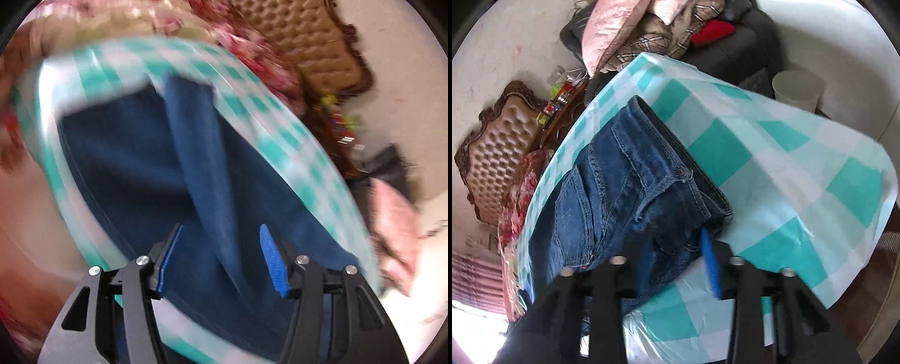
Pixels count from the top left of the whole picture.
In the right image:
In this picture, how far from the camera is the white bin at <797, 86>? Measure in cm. About 53.5cm.
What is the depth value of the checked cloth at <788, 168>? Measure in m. Looks like 0.119m.
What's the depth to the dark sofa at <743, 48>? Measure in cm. 46.6cm from the camera.
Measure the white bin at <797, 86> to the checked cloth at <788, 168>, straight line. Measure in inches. approx 29.3in
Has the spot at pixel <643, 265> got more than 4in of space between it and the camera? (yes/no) no
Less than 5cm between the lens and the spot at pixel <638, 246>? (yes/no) no
